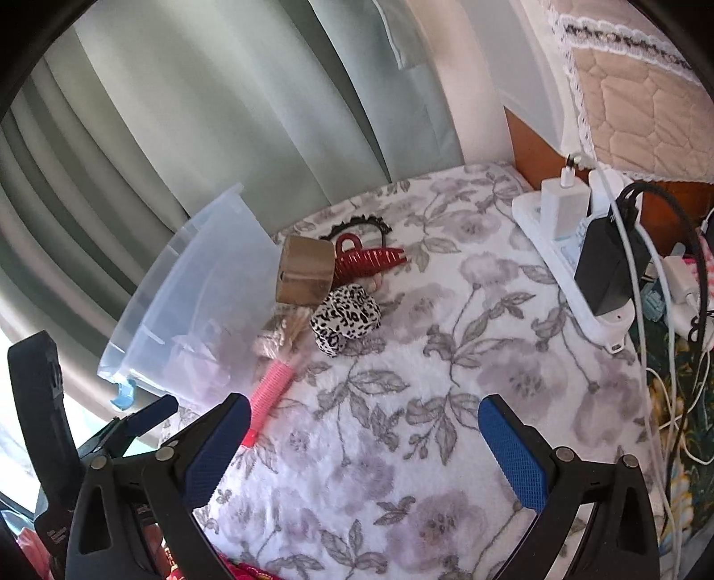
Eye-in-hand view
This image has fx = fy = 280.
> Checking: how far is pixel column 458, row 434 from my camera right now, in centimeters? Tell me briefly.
18.6 cm or so.
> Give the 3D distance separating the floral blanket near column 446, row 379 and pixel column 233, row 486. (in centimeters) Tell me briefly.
roughly 26.0 cm
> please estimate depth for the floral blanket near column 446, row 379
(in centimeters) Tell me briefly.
21.7 cm, roughly.
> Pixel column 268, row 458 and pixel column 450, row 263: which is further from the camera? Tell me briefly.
I'd go with pixel column 450, row 263.
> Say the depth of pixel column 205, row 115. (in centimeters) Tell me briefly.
29.5 cm from the camera.
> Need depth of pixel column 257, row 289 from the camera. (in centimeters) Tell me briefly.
Somewhere near 36.3 cm.
